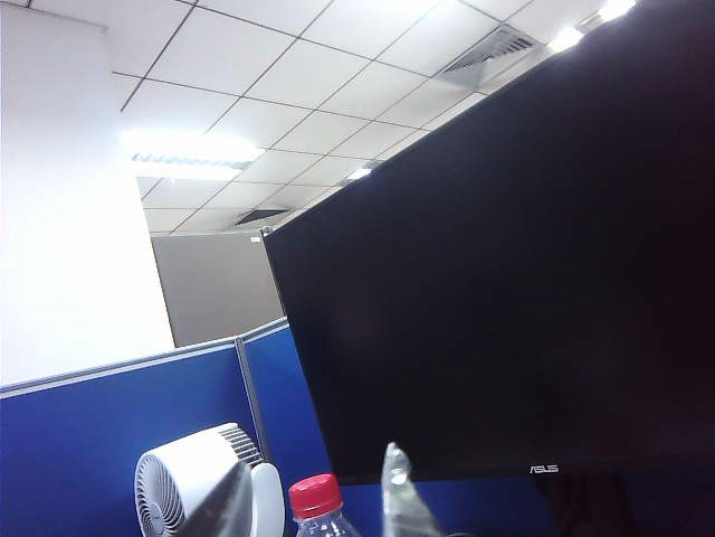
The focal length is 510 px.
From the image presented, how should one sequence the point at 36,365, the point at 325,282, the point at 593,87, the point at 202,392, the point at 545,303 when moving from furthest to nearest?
1. the point at 36,365
2. the point at 202,392
3. the point at 325,282
4. the point at 545,303
5. the point at 593,87

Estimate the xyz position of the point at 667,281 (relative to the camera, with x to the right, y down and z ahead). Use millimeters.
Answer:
(241, 11, 405)

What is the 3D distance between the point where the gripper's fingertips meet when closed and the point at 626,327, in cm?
40.5

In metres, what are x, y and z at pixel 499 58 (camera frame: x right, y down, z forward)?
(0.797, -1.220, 2.995)

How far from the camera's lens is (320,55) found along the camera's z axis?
2388 mm

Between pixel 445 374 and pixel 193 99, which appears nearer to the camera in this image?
pixel 445 374

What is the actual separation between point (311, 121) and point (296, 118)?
0.369 ft

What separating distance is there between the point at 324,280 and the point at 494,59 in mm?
2737

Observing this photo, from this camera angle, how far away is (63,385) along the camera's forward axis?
0.806 m

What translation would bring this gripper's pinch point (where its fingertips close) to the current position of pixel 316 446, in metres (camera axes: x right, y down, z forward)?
(-0.075, 0.283, 0.811)

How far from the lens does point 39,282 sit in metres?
1.425

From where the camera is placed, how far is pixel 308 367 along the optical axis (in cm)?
70.0

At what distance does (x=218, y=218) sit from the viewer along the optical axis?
3849 mm

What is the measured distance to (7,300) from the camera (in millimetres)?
1349

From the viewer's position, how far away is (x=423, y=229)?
21.57 inches

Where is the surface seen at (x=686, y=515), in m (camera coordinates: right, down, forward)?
(0.343, 0.264, 0.538)

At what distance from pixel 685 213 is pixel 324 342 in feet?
1.429

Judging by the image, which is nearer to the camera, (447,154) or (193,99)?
(447,154)

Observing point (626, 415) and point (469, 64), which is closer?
point (626, 415)

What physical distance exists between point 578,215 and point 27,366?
141.9 centimetres

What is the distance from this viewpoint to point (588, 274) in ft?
1.453

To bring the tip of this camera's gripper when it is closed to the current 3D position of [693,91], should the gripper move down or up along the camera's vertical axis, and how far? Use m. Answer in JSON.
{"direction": "up", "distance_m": 0.168}

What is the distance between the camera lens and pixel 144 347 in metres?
1.573

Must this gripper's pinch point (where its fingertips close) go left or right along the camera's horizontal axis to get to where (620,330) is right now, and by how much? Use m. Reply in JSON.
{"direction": "right", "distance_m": 0.226}

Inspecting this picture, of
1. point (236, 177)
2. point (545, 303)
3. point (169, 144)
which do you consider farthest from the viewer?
point (236, 177)

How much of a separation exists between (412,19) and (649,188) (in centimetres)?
223.3

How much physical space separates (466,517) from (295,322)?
360mm
